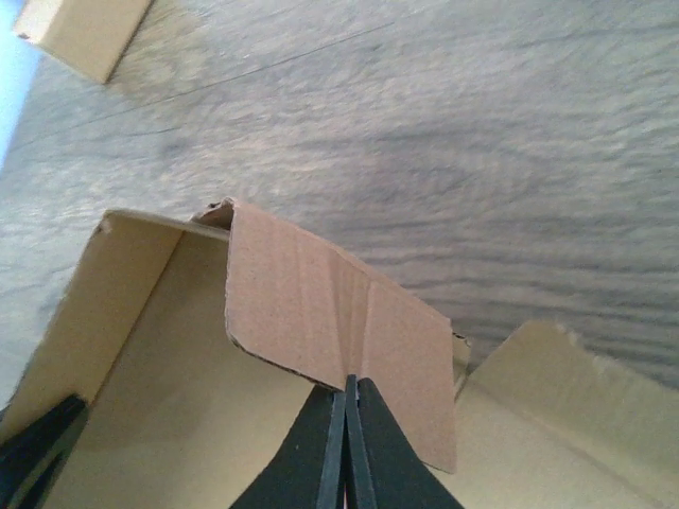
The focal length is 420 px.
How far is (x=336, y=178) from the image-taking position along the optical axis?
0.769ft

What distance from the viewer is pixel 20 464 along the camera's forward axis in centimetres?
11.1

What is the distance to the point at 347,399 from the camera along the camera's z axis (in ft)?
0.271

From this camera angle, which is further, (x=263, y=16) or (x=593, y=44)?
(x=263, y=16)

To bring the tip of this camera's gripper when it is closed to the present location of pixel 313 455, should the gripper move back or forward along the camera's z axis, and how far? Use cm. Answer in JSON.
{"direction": "back", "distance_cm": 3.4}

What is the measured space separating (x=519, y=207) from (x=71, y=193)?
0.396m

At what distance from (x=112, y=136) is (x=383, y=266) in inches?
12.30

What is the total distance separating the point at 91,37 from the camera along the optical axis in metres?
0.389

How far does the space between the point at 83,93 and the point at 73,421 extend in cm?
42.8

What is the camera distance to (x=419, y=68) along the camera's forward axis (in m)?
0.226

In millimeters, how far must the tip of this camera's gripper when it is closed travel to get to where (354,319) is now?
23

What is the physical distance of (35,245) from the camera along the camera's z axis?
401 millimetres

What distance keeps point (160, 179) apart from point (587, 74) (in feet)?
0.941

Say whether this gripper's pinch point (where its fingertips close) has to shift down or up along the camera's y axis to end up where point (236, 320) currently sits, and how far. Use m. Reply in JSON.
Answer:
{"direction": "up", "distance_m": 0.021}

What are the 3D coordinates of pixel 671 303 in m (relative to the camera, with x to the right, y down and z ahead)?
(0.117, 0.017, 0.144)

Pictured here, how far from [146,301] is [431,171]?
14.2cm

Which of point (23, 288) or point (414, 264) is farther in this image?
point (23, 288)

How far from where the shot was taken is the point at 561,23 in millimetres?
192

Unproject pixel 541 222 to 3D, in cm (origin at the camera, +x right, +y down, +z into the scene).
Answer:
(8.6, -1.4, 17.3)

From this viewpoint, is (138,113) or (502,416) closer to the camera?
(502,416)

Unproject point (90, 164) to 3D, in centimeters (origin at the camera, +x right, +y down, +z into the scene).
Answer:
(-23.4, -8.5, 38.9)

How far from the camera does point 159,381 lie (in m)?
0.167

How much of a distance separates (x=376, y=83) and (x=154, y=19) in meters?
0.293

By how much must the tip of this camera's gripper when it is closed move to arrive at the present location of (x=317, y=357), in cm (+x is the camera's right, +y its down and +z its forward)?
(-0.6, -1.2, -0.4)

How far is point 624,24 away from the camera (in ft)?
0.581

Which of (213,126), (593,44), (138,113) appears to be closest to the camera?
(593,44)

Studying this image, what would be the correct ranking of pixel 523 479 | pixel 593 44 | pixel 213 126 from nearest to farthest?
pixel 523 479 → pixel 593 44 → pixel 213 126
